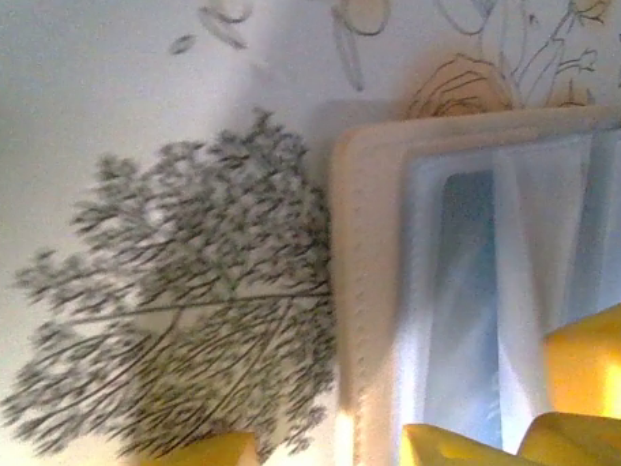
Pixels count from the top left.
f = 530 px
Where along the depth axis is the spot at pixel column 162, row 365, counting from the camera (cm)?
8 centimetres

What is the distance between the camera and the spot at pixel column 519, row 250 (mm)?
112 millimetres

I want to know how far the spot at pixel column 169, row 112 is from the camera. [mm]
73 millimetres

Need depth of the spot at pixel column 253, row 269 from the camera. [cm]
9 centimetres

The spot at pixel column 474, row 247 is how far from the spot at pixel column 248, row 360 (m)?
0.05 metres

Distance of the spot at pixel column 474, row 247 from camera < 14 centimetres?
Yes

